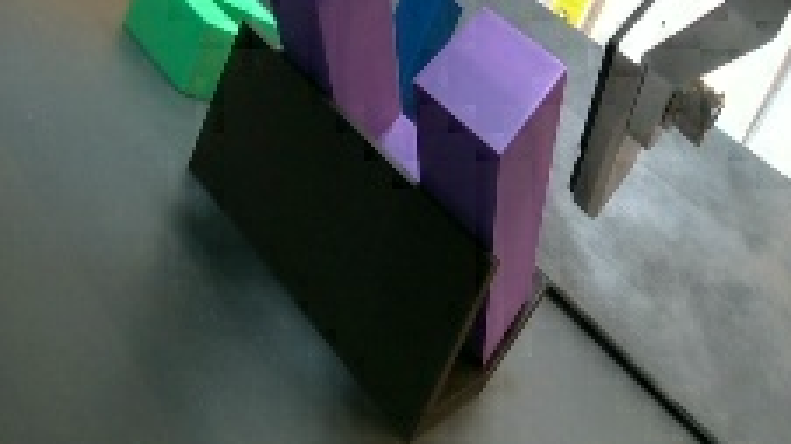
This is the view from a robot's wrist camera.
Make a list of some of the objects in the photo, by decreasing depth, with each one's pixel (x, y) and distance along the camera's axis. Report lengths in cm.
purple block: [400, 141]; 21.9 cm
black holder: [379, 267]; 17.1 cm
purple block: [488, 106]; 14.1 cm

